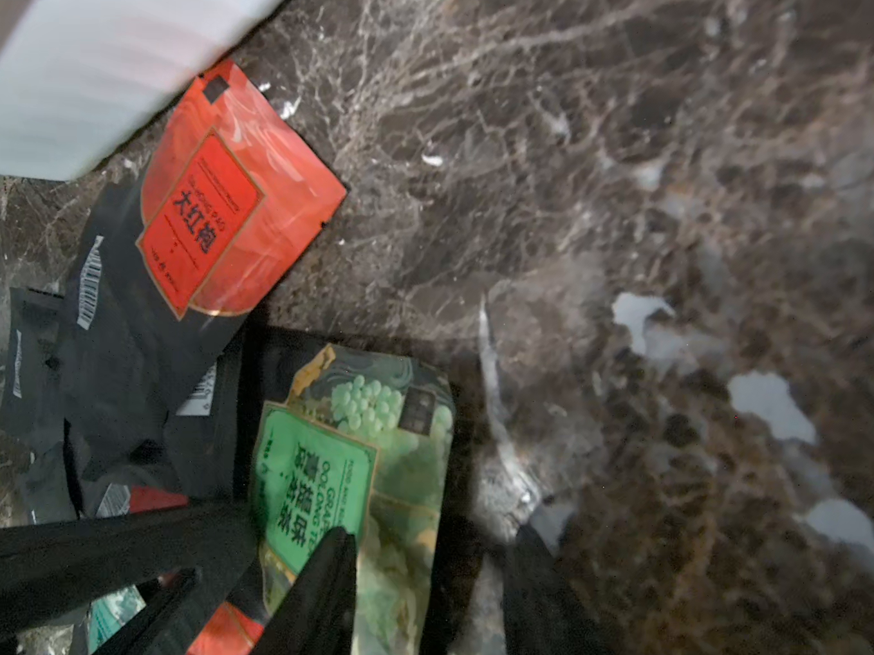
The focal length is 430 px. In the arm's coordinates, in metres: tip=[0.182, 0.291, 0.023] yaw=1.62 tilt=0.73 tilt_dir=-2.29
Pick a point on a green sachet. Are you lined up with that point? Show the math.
Green sachet: pixel (346, 432)
Going straight down, the gripper lands at: (425, 541)
Gap right in the image ~ -0.022 m
Gap up in the image ~ 0.019 m
Image right, in the arm's axes = (cos(yaw), sin(yaw)) = (cos(1.62), sin(1.62)) = (-0.049, 0.999)
Image up, in the arm's axes = (-sin(yaw), cos(yaw)) = (-0.999, -0.049)
Move = gap right * image right + gap up * image up = -0.022 * (-0.049, 0.999) + 0.019 * (-0.999, -0.049) = (-0.018, -0.023) m
Target = tip + move = (0.182, 0.291) + (-0.018, -0.023) = (0.164, 0.268) m
Distance to move = sqrt((-0.018)**2 + (-0.023)**2) = 0.029 m
Lined up (within 0.02 m)? 0.029 >= 0.02, so no
